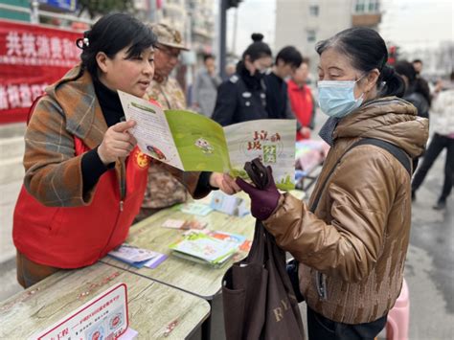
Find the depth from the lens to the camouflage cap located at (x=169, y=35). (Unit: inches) 80.5 in
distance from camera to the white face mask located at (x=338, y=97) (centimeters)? 117.2 cm
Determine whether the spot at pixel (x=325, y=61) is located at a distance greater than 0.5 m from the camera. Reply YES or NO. YES
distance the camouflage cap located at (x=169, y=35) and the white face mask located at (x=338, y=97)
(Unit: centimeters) 109.5 cm
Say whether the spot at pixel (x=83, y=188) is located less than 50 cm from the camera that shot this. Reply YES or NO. NO
